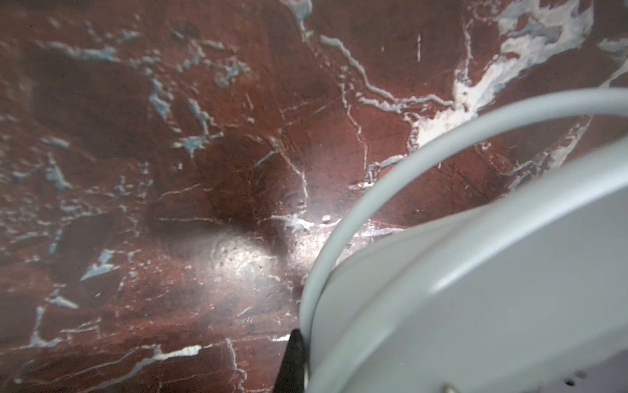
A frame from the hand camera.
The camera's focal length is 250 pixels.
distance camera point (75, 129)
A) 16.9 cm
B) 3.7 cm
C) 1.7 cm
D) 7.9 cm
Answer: D
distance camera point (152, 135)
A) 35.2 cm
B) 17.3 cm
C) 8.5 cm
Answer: C
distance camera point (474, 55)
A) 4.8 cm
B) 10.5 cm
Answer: B
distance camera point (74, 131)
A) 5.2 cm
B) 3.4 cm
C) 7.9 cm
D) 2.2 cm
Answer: C
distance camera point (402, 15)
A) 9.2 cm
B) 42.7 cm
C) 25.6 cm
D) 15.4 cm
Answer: A
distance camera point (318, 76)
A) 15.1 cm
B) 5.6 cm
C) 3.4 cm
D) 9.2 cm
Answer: D
